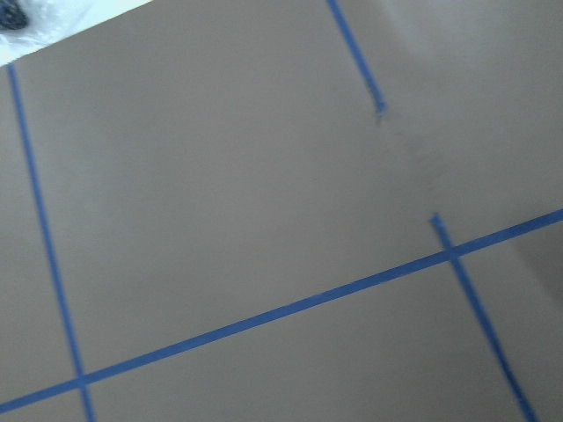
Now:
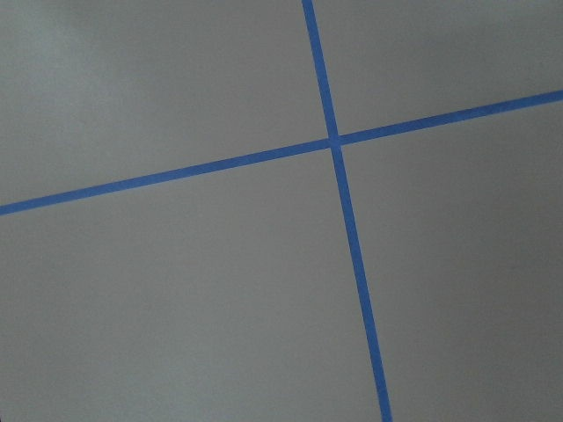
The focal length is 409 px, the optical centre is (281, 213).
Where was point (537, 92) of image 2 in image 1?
[341, 287]
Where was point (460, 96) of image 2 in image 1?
[272, 299]
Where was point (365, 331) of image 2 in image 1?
out of view
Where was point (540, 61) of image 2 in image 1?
[338, 258]
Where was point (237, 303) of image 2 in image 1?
out of view
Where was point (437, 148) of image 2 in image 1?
[258, 352]
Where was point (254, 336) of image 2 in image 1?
out of view
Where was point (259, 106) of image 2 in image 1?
[104, 330]
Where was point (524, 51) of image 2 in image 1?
[323, 250]
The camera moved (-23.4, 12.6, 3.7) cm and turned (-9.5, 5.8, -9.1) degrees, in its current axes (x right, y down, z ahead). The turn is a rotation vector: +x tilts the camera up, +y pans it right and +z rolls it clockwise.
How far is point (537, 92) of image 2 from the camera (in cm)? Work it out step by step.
Same point in image 1: (341, 287)
Lens distortion: small
Corrected for the turn = (341, 287) rotated by (9.5, -5.8, 9.1) degrees = (292, 223)
Parallax in x = 292 - 537 = -245 px
Pixels from centre = 292 - 281 = 11 px
Depth = (focal length × move right - pixels from centre × move ahead) / parallax = (409 × (-23.4) - 11 × 3.7) / (-245) = (-9570.6 - 40.7) / (-245) = -9611.3 / (-245) = 39.2 cm
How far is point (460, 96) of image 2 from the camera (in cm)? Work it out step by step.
Same point in image 1: (272, 299)
Lens distortion: small
Corrected for the turn = (272, 299) rotated by (9.5, -5.8, 9.1) degrees = (223, 225)
Parallax in x = 223 - 460 = -237 px
Pixels from centre = 223 - 281 = -58 px
Depth = (focal length × move right - pixels from centre × move ahead) / parallax = (409 × (-23.4) - (-58) × 3.7) / (-237) = (-9570.6 - (-214.6)) / (-237) = -9356 / (-237) = 39.5 cm
